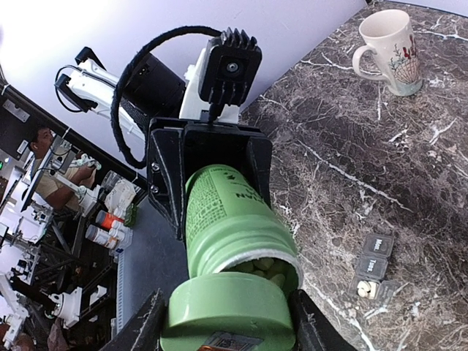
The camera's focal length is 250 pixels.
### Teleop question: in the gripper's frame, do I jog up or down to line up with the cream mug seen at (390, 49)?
up

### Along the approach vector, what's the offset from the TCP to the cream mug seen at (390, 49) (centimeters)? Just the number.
28.9

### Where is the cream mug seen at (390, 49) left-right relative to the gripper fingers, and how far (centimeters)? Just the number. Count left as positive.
-25.1

